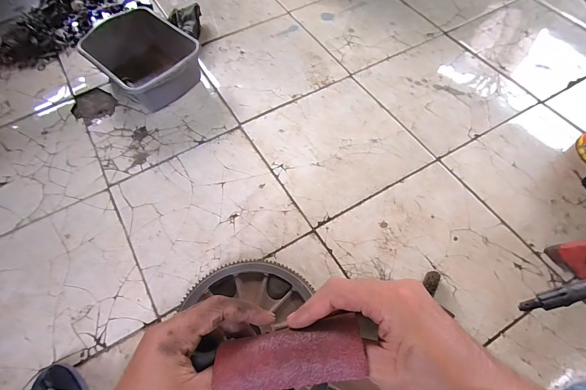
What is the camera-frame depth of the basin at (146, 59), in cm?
101.0
